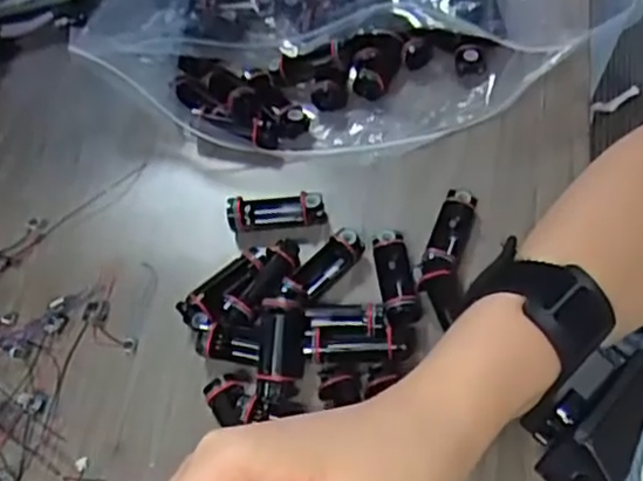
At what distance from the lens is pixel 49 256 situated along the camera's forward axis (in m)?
0.413

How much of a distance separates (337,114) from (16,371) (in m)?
0.218

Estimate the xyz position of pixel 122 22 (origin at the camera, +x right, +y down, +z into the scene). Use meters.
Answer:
(-0.113, -0.125, 0.457)

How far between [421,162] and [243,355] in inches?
5.78

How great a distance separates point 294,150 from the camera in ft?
1.408

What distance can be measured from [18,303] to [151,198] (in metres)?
0.087

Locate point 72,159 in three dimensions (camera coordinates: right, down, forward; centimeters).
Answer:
(-14.0, -4.5, 44.8)

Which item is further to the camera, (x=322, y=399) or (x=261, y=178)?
(x=261, y=178)

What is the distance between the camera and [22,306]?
397mm

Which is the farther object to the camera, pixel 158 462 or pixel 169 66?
pixel 169 66

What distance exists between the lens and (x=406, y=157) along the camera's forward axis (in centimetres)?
41.8

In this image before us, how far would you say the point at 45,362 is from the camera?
1.231 ft

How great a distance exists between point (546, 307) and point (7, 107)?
356 mm

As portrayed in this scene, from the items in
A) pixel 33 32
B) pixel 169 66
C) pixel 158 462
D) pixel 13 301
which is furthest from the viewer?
pixel 33 32

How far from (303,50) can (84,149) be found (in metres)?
0.141

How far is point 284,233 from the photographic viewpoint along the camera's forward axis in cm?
40.0

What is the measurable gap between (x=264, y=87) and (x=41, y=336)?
17.6 centimetres

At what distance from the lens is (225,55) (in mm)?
460

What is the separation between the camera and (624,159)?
346mm

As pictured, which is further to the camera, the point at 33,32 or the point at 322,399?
the point at 33,32

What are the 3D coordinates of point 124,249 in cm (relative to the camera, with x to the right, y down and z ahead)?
(-10.1, 0.5, 40.6)

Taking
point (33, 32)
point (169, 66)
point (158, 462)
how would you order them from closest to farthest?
point (158, 462) → point (169, 66) → point (33, 32)

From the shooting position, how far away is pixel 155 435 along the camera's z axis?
345 mm
